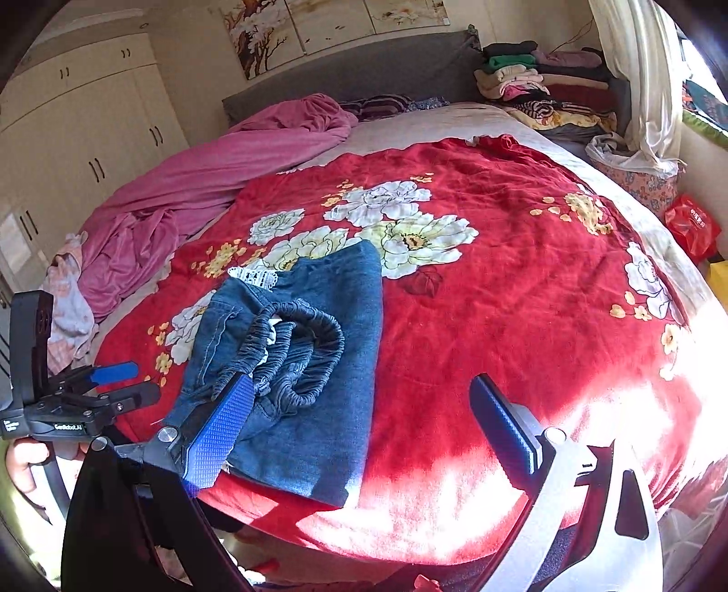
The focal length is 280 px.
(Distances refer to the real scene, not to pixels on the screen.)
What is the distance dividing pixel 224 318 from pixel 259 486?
148 millimetres

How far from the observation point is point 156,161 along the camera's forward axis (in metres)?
1.906

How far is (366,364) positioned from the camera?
20.5 cm

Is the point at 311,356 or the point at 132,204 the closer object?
the point at 311,356

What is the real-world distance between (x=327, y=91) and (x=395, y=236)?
2.012m

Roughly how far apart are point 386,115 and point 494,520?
1.869m

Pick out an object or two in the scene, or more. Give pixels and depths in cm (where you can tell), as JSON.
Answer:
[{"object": "grey headboard", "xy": [346, 78], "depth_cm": 159.5}, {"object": "curtain", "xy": [637, 78]}, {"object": "crumpled pink sheet", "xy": [191, 191], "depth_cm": 68.8}]

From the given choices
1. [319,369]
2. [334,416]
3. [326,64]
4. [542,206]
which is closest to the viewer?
[334,416]

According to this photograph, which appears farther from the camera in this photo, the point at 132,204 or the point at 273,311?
the point at 132,204

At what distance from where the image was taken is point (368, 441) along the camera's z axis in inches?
6.75

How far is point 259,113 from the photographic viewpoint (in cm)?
106.7

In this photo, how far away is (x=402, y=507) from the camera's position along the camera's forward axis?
0.469 feet

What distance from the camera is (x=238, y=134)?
29.94 inches

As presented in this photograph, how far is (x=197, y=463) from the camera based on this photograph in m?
0.062

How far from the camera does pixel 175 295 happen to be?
413mm

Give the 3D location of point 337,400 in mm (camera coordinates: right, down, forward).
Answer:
(-16, 70, 187)

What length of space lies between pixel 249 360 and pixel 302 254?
0.214m

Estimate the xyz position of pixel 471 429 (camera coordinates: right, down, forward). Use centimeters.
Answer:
(7.1, 8.3, 15.6)
